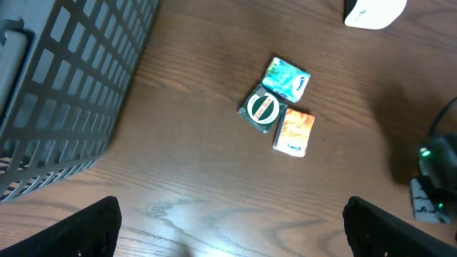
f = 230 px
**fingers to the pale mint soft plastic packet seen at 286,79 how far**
Something like 34.2cm.

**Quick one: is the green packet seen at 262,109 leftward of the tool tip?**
no

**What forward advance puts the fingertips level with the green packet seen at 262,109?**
Something like 30.4cm.

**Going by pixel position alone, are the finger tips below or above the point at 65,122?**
In the image, the finger tips are below the point at 65,122.

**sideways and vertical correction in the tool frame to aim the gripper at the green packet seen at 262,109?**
You'd move 5.5cm to the right and 7.4cm down.

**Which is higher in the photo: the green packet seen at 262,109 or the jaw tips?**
In the photo, the green packet seen at 262,109 appears higher than the jaw tips.

